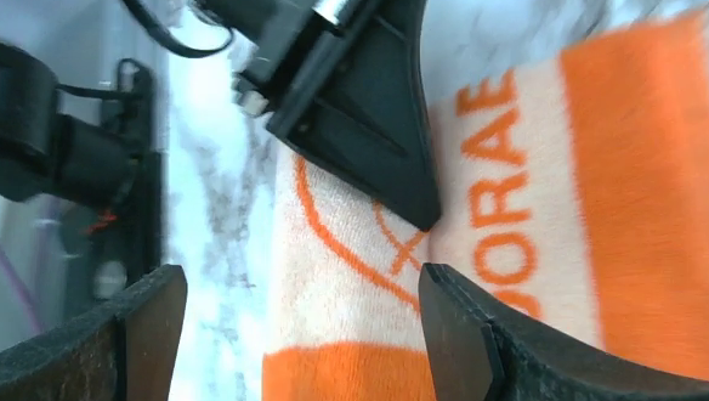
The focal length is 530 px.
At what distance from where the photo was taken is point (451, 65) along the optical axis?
286 mm

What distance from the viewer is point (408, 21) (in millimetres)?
197

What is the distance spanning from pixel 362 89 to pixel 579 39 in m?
0.11

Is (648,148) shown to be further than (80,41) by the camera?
No

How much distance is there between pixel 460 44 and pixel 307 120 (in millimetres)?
117

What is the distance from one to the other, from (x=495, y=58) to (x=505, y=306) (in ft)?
0.63

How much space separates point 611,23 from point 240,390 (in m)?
0.27

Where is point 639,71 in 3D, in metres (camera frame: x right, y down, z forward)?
(0.117, -0.053, 0.222)

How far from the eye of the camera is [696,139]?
20.5 cm

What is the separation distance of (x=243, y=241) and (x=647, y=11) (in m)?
0.25

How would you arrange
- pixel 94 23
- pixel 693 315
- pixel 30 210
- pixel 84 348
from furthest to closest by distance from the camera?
pixel 94 23 > pixel 30 210 > pixel 693 315 > pixel 84 348

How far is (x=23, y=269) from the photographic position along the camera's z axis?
0.49 metres

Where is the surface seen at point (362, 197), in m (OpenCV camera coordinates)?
(0.003, -0.001, 0.260)

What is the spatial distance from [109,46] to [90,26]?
0.220ft

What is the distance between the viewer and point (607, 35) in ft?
0.77

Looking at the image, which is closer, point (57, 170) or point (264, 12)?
point (264, 12)

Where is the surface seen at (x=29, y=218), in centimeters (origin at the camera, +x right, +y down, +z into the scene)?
(-33.0, 1.8, 51.4)

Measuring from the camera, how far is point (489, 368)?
0.09m

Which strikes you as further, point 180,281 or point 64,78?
point 64,78

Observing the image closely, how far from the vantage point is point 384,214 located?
0.24 meters

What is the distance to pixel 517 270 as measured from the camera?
22.2 cm

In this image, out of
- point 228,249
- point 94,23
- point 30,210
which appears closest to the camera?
point 228,249

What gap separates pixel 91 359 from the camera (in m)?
0.09
